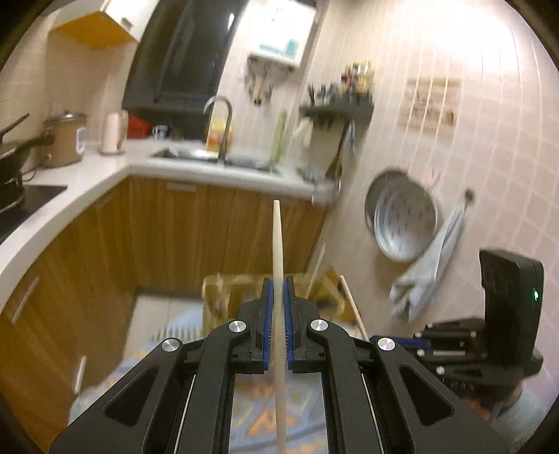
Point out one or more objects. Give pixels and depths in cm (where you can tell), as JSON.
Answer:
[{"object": "wok", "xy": [14, 149]}, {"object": "cloth", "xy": [430, 265], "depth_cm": 46.7}, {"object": "pale wooden chopstick", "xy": [276, 241]}, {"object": "kettle", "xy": [113, 131], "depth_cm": 75.6}, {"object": "holder", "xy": [224, 289]}, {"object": "tap", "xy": [227, 120], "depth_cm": 114.4}]

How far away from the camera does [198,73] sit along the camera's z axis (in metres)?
1.11

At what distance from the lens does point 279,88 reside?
1248 mm

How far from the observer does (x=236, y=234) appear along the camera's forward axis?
107.9 cm

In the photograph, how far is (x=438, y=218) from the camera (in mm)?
524

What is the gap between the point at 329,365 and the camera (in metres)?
0.06

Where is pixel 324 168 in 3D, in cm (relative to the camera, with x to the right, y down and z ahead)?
(25.9, -36.4, 118.6)

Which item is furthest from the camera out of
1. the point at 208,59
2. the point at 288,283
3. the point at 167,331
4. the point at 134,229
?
the point at 208,59

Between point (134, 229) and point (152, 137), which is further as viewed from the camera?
point (152, 137)

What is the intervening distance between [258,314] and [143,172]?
3.184 ft

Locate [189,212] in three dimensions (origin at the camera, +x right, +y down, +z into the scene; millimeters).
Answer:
(-424, -90, 954)

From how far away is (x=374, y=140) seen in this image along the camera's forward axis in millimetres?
824

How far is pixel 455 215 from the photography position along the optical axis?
17.20 inches

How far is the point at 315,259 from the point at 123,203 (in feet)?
3.50

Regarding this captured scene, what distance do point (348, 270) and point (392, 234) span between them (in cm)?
30.2

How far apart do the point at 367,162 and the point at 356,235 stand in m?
0.34

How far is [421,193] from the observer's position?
22.97 inches

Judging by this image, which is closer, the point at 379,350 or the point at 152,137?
the point at 379,350
